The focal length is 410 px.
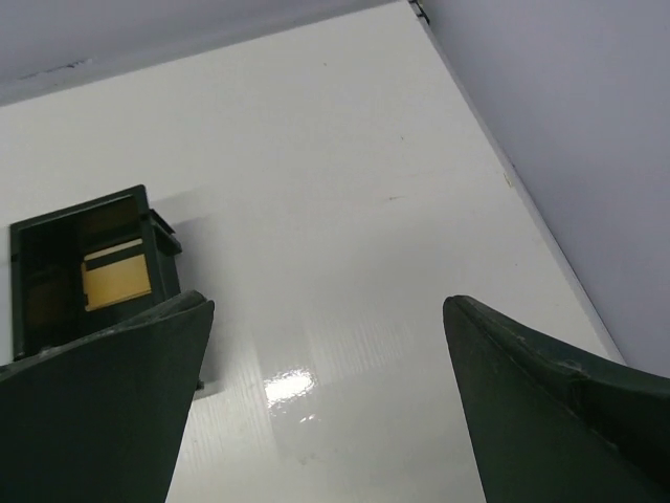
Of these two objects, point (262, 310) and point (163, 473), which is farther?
point (262, 310)

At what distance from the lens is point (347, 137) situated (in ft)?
1.575

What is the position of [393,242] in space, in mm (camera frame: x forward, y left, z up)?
(424, -62, 6)

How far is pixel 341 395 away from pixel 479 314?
0.276 metres

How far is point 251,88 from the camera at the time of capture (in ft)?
1.687

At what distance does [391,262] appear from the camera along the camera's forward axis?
41.5 cm

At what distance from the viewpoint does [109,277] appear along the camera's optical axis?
1.313 ft

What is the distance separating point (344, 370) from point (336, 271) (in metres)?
0.096

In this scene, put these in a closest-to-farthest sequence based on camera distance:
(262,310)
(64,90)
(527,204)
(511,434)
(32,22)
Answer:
(511,434) < (262,310) < (527,204) < (32,22) < (64,90)

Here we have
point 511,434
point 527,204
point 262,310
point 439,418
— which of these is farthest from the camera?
point 527,204

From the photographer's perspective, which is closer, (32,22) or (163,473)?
(163,473)

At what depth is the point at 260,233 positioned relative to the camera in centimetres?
43.3

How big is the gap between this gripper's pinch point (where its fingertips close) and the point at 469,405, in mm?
59

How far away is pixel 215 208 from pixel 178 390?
13.75 inches

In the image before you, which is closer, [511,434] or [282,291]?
[511,434]

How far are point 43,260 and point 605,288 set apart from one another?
0.526 metres

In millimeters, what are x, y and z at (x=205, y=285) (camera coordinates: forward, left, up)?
(412, 127, -37)

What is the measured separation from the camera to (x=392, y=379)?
36.9 cm

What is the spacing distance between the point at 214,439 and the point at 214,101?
0.383 m

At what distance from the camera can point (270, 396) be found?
0.367 meters

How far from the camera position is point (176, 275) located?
407 mm

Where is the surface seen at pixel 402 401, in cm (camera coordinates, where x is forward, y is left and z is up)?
(36.1, -6.2, -13.5)

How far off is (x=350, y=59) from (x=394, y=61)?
2.23 inches

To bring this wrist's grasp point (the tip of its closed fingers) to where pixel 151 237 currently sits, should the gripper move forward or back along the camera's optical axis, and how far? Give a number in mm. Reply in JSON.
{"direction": "forward", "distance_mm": 194}

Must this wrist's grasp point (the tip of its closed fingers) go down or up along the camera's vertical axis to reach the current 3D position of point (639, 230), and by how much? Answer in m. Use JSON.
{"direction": "up", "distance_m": 0.034}

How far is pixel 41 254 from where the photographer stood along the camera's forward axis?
1.191 ft

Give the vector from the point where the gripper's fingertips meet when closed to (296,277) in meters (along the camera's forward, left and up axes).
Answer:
(0.263, 0.033, -0.010)
